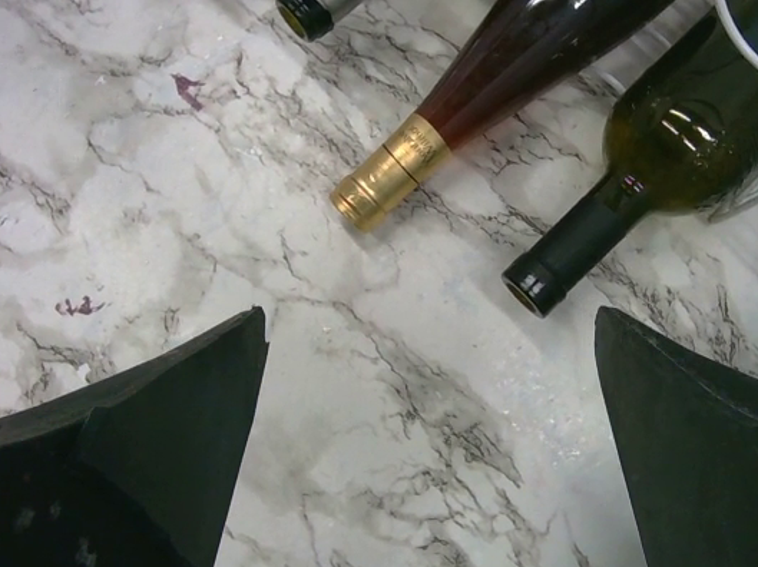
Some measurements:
If the photo is rotated 180 degrees, on which side of the gold cap at (x=411, y=153) does the wine bottle at (x=701, y=118) appear, left or right?

Left

If a push sent the gold cap at (x=411, y=153) sliding away from the wine bottle at (x=701, y=118), which direction would it head from the camera's viewpoint, left or right?

Left

